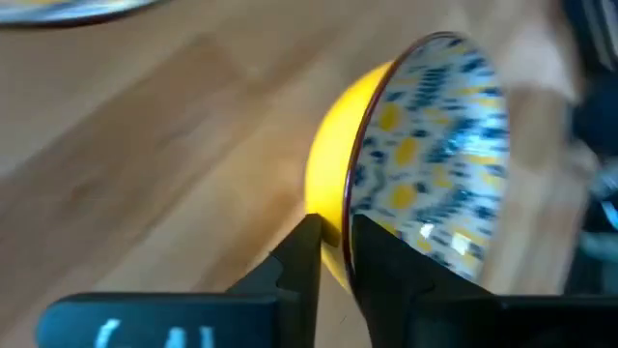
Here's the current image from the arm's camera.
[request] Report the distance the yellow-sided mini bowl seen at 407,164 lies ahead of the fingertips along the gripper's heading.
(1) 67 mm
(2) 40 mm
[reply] 1
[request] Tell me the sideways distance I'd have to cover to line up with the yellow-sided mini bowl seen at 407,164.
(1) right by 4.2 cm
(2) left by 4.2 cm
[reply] 1
